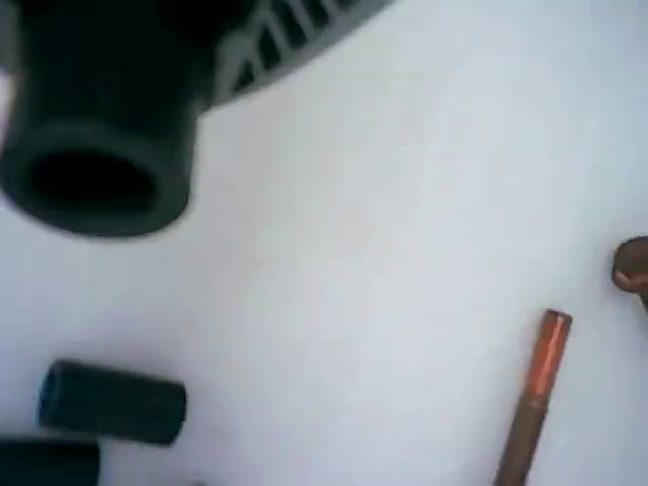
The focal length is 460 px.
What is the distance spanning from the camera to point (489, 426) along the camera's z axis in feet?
0.768

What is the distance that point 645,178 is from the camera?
9.74 inches

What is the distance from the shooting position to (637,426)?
0.218 m

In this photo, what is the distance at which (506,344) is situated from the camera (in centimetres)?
24.2

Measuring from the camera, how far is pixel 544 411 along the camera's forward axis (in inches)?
8.88

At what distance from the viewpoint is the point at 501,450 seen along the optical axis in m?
0.230

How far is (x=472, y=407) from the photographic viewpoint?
23.9cm

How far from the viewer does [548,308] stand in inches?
9.52

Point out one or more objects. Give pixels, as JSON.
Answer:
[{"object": "sleeve", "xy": [102, 167]}]
